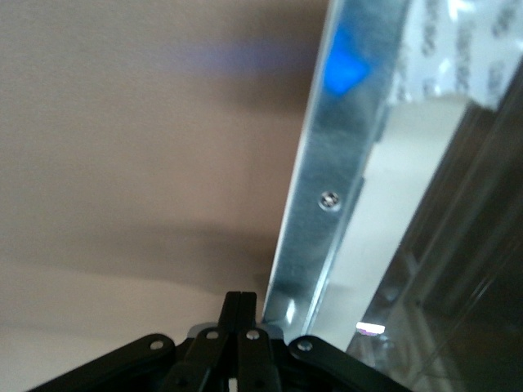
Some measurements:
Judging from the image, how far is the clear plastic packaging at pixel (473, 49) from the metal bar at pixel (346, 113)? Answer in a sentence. Measured point to point, the clear plastic packaging at pixel (473, 49) and the metal bar at pixel (346, 113) are 1.7 inches apart.
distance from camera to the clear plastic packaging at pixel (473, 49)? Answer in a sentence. The clear plastic packaging at pixel (473, 49) is at a depth of 3.5 inches.
